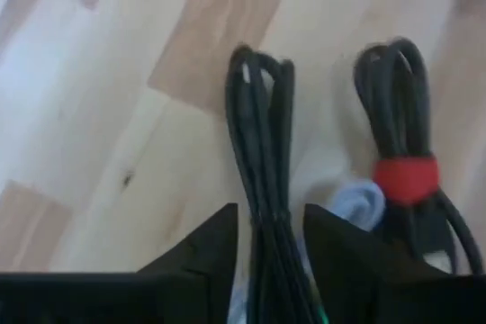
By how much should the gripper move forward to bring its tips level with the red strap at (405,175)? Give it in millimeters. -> 23 mm
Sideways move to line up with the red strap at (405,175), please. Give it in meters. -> right by 0.060 m
